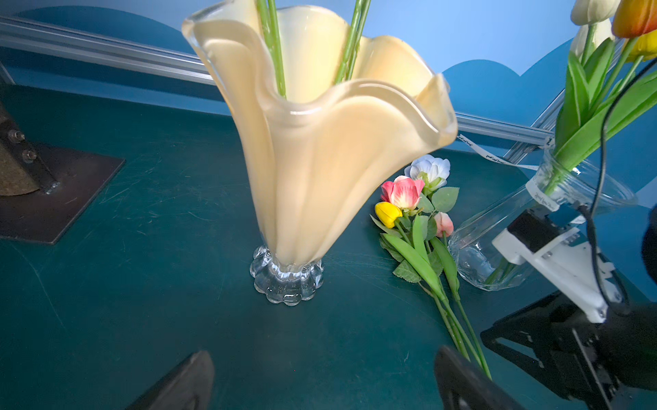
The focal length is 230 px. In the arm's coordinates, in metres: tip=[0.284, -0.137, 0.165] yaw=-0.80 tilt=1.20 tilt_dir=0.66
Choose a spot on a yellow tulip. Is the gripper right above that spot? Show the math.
Yellow tulip: at (388, 212)
Where the gripper would land: (280, 395)
Error right in the picture ≈ 0.133 m
Error up in the picture ≈ 0.208 m
Picture right, in the arm's axes = (cos(yaw), sin(yaw)) = (cos(-0.80), sin(-0.80)) = (0.697, -0.717)
Picture up, in the arm's axes = (-sin(yaw), cos(yaw)) = (0.717, 0.697)
Move = error right × picture right + error up × picture up = 0.133 × (0.697, -0.717) + 0.208 × (0.717, 0.697) = (0.242, 0.050) m
Goal = tip + move = (0.284, -0.137) + (0.242, 0.050) = (0.526, -0.087) m
Distance to move = √(0.242² + 0.050²) = 0.247 m
Lined up (within 0.02 m)? 0.247 ≥ 0.02, so no
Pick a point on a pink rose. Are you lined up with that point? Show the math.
Pink rose: at (402, 191)
Where the gripper would land: (280, 395)
Error right in the picture ≈ 0.159 m
Error up in the picture ≈ 0.244 m
Picture right, in the arm's axes = (cos(yaw), sin(yaw)) = (cos(-0.80), sin(-0.80)) = (0.697, -0.717)
Picture up, in the arm's axes = (-sin(yaw), cos(yaw)) = (0.717, 0.697)
Move = error right × picture right + error up × picture up = 0.159 × (0.697, -0.717) + 0.244 × (0.717, 0.697) = (0.286, 0.056) m
Goal = tip + move = (0.284, -0.137) + (0.286, 0.056) = (0.570, -0.081) m
Distance to move = √(0.286² + 0.056²) = 0.291 m
Lined up (within 0.02 m)? 0.291 ≥ 0.02, so no
